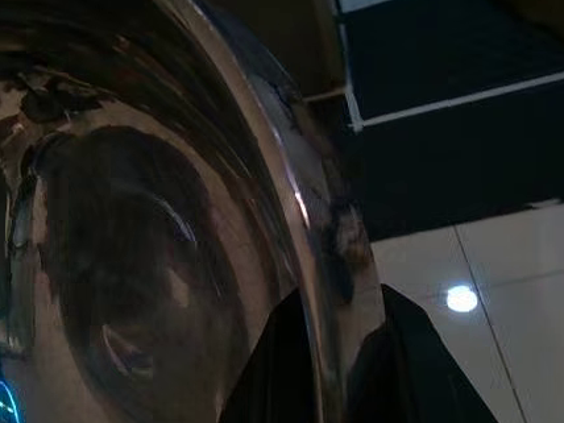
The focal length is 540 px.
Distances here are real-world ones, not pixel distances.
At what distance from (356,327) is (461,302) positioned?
1.002 metres

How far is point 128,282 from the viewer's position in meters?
0.128

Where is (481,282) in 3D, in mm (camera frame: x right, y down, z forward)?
(382, 136, 1025)

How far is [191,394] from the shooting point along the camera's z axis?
0.388ft

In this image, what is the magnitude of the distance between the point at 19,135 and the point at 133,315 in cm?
5.9

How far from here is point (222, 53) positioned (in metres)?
0.072

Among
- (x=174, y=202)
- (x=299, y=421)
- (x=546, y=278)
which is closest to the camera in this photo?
(x=299, y=421)

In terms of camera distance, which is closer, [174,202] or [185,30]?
[185,30]

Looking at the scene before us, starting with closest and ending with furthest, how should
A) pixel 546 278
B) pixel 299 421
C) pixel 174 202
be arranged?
pixel 299 421
pixel 174 202
pixel 546 278

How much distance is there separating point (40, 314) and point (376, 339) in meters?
0.105

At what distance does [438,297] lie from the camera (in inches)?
40.50

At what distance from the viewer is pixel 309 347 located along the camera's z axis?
0.073 meters

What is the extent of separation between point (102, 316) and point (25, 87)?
6.1cm

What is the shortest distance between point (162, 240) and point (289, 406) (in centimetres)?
6.6

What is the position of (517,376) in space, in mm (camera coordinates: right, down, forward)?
(380, 267, 859)

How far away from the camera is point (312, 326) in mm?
67

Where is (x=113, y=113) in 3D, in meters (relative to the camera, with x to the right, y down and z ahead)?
(-0.039, -0.023, 0.127)

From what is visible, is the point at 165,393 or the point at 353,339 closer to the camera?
the point at 353,339

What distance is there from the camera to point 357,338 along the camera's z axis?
69 millimetres

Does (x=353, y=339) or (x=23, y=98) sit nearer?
(x=353, y=339)

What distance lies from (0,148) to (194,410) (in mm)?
88

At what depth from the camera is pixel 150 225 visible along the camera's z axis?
12.5cm

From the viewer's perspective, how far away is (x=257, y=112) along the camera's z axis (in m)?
0.069
